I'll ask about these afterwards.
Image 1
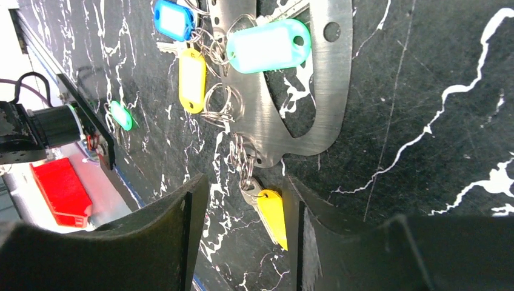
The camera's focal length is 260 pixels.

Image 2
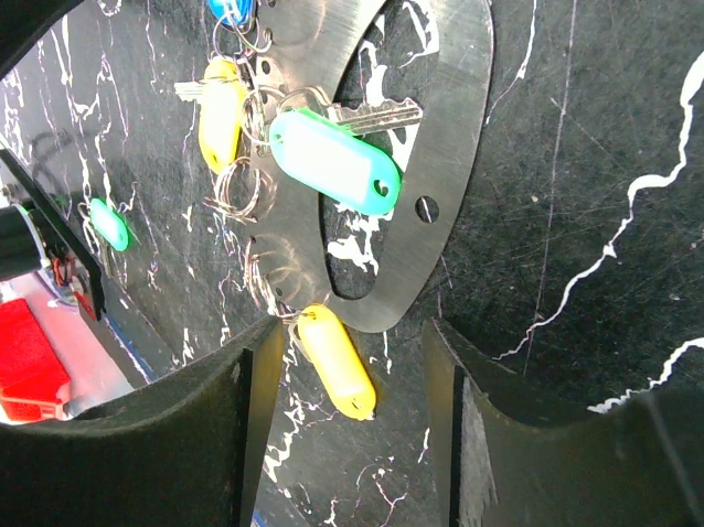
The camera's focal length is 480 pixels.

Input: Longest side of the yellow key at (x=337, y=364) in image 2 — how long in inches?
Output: 2.0 in.
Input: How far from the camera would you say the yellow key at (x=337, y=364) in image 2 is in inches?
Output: 7.4 in.
